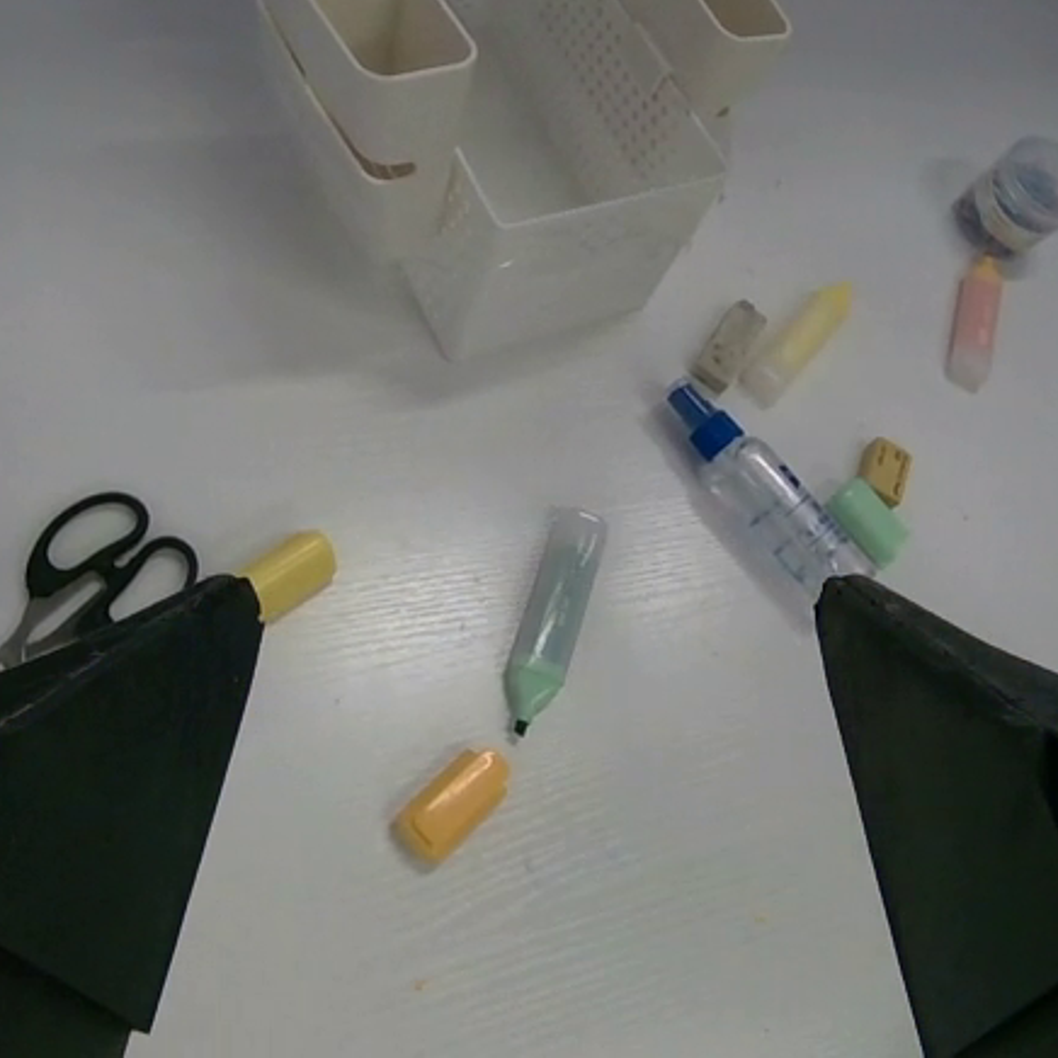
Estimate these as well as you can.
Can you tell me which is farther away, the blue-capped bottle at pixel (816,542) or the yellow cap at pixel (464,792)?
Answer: The blue-capped bottle.
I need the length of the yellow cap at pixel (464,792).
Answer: 4.7 centimetres.
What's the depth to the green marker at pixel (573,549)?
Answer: 41.7 centimetres.
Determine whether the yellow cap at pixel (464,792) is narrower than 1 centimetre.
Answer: No.
